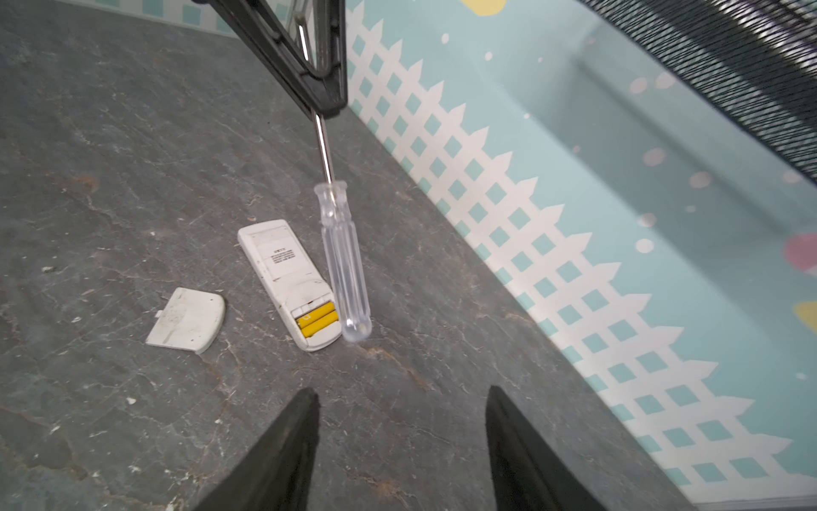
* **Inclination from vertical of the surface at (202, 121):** 90 degrees
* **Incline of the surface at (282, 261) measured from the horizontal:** 1 degree
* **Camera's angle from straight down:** 50 degrees
